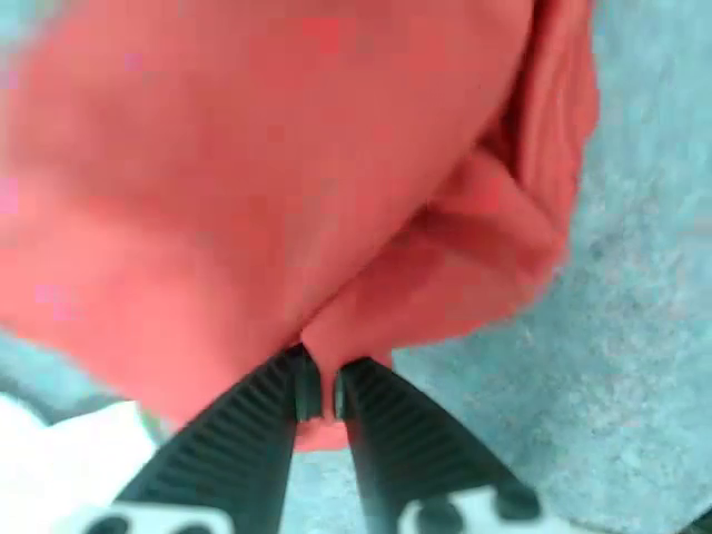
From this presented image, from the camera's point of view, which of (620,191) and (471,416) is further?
(471,416)

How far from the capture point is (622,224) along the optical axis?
0.18 meters

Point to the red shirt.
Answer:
(279, 167)

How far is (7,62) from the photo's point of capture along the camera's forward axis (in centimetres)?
16.1

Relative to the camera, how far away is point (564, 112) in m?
0.15

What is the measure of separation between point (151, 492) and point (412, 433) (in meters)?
0.05

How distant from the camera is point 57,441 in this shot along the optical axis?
21.3 centimetres

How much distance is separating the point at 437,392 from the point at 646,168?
0.12 metres

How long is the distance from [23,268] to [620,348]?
224 millimetres

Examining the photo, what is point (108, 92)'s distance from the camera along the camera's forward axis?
0.16m

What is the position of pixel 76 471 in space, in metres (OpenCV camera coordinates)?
(-0.119, 0.087, 0.216)

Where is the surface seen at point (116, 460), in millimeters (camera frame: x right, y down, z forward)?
(-102, 82, 215)

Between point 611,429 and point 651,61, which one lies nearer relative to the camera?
point 651,61

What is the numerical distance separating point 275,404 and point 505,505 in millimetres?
51

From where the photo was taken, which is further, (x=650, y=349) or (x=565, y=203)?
(x=650, y=349)

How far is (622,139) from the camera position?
6.85 inches

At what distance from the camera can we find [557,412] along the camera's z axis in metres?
0.21

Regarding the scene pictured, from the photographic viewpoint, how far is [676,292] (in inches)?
7.58
